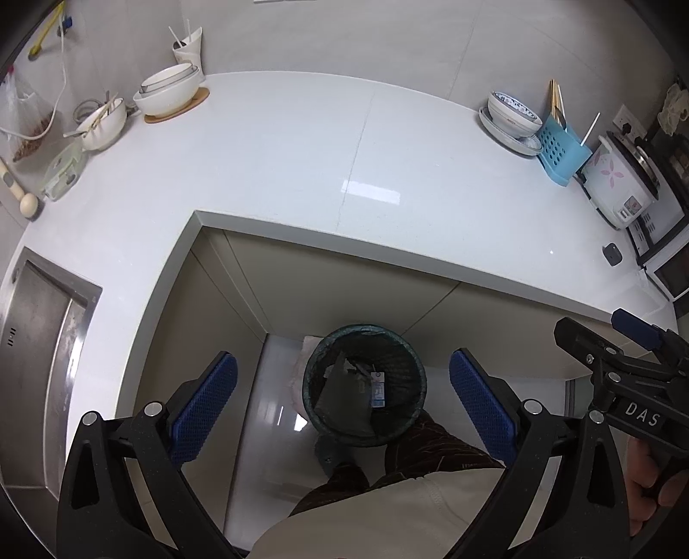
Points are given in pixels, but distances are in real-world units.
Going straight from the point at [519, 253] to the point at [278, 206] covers 14.4 in.
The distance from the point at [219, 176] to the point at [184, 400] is 14.8 in.
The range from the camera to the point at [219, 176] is 14.0 in.
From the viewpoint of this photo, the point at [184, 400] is 2.8 in away.
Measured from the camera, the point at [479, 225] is 14.1 in away.
